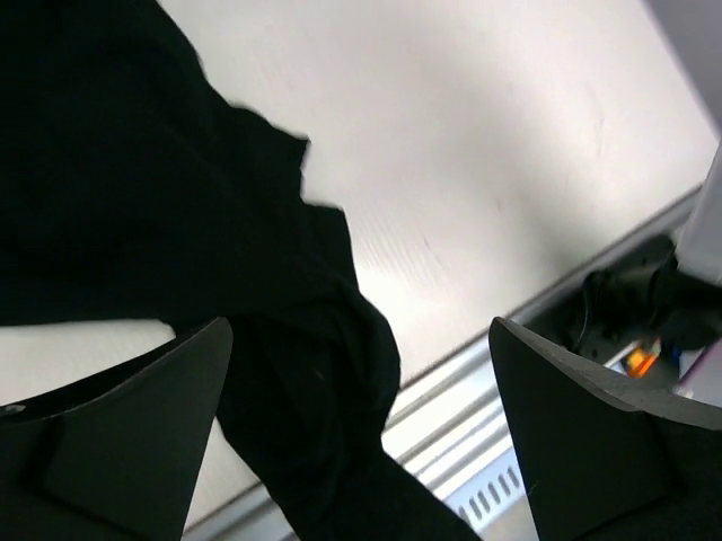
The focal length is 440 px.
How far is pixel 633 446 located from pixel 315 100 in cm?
35.9

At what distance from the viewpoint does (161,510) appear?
0.341ft

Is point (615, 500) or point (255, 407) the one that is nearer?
point (615, 500)

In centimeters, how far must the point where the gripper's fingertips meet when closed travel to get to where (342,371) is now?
17.4

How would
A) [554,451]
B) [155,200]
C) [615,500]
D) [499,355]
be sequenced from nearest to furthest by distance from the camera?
[615,500] < [554,451] < [499,355] < [155,200]

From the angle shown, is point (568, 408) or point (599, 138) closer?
point (568, 408)

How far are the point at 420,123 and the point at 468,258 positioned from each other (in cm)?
12.7

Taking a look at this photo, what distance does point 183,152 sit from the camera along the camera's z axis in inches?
11.78

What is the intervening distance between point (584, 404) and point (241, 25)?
0.394 m

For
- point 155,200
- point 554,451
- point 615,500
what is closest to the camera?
point 615,500

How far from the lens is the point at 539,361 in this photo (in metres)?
0.109

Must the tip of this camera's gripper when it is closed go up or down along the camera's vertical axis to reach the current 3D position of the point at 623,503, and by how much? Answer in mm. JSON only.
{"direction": "down", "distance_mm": 20}

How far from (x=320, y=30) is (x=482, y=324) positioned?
0.948 ft

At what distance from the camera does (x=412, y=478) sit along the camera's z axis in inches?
13.47

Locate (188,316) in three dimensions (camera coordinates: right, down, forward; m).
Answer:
(-0.106, 0.022, 0.292)

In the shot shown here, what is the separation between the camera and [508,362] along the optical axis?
13.5 cm

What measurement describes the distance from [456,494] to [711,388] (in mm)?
268

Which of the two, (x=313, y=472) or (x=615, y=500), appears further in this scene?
(x=313, y=472)

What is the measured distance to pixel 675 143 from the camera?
468mm

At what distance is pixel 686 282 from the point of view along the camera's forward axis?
28.9 cm

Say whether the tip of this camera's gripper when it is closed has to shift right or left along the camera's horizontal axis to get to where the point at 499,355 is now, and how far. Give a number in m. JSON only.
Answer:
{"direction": "right", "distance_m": 0.049}

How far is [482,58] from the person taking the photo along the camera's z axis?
1.381 feet

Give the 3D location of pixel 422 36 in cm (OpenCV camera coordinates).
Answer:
(6.5, -22.6, 40.8)

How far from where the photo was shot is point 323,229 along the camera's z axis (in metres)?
0.350

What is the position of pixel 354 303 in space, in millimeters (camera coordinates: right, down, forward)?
(1, 15, 307)

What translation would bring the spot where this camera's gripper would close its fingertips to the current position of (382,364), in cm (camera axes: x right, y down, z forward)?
(2.3, 4.2, 16.9)

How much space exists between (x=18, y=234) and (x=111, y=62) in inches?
4.96
